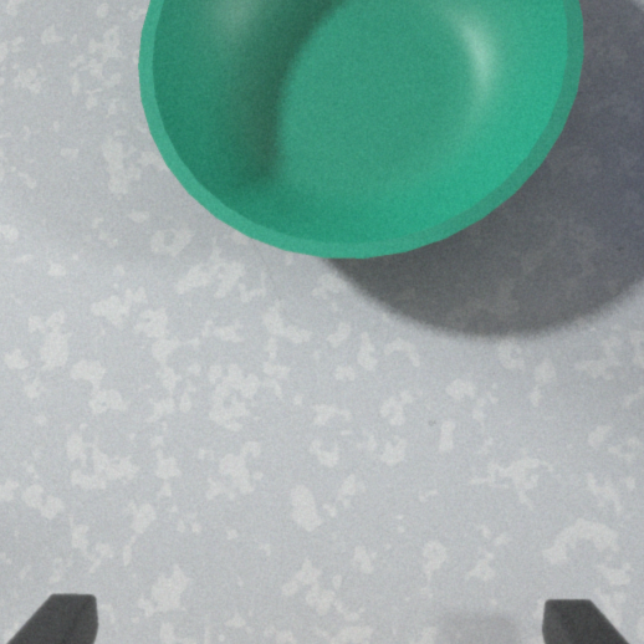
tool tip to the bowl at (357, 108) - 111 mm
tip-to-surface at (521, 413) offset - right: 41 mm, up: 5 mm, forward: 59 mm
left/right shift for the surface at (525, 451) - right: 42 mm
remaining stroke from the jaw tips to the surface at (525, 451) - 55 mm
